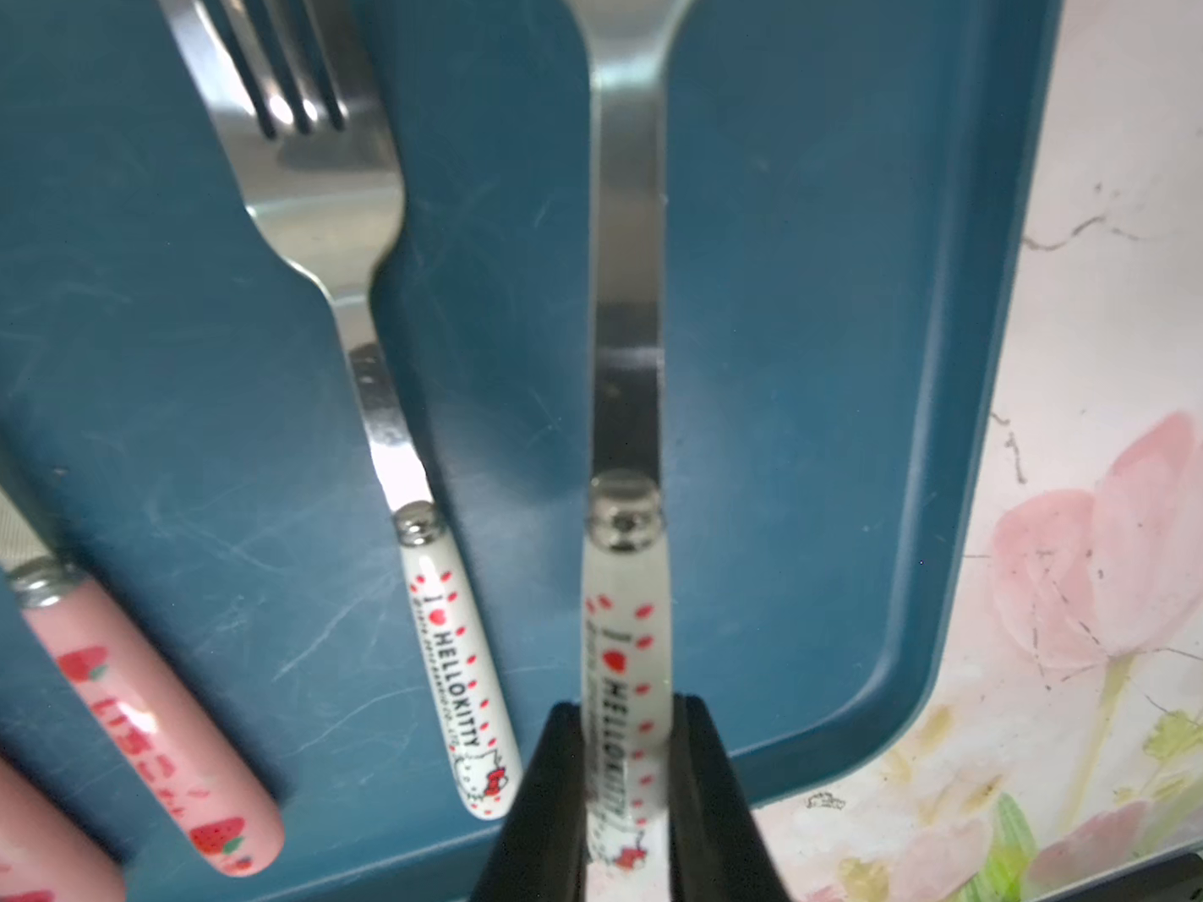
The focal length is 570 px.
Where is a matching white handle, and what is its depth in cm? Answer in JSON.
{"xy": [486, 763], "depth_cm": 13.7}
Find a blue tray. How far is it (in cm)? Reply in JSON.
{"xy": [131, 336], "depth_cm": 8.9}
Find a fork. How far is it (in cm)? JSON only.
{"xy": [300, 122], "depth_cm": 8.2}
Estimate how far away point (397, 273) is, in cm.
9.4
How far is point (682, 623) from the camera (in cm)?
14.1
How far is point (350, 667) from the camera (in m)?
0.13
